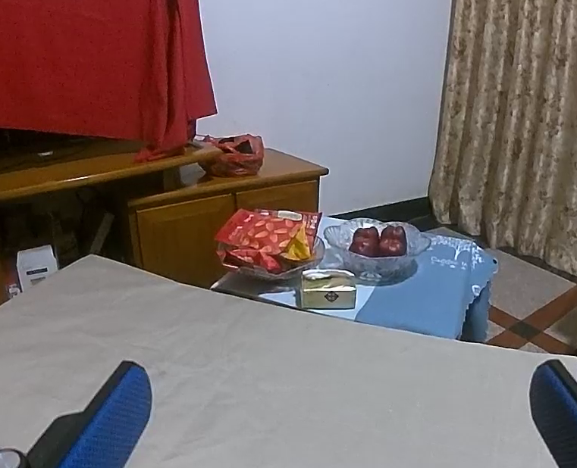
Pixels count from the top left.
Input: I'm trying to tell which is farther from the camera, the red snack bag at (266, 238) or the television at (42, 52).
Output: the television
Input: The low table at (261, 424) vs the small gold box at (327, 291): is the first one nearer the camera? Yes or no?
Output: yes
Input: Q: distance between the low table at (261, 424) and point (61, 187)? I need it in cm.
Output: 100.2 centimeters
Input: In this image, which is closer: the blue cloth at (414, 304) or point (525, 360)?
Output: point (525, 360)
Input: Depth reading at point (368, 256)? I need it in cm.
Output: 112.0 centimeters
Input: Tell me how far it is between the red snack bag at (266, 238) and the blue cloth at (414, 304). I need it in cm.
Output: 38.6 centimeters
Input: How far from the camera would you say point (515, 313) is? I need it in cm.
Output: 191.2 centimeters
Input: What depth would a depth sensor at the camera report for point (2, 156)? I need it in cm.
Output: 139.1 centimeters
